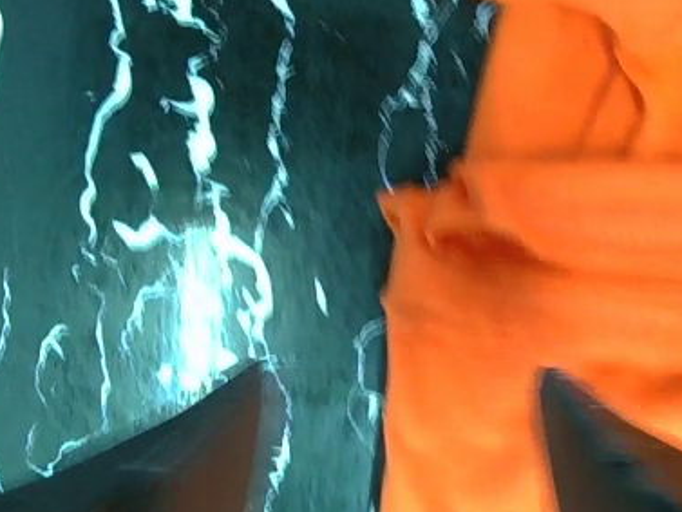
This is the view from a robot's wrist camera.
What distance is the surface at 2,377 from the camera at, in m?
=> 0.247 meters
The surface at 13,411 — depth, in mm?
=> 248 millimeters
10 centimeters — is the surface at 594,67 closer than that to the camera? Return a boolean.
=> false
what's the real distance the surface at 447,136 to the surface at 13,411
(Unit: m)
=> 0.173 meters
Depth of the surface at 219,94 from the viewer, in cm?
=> 23.2 centimeters
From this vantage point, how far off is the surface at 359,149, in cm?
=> 23.0 centimeters
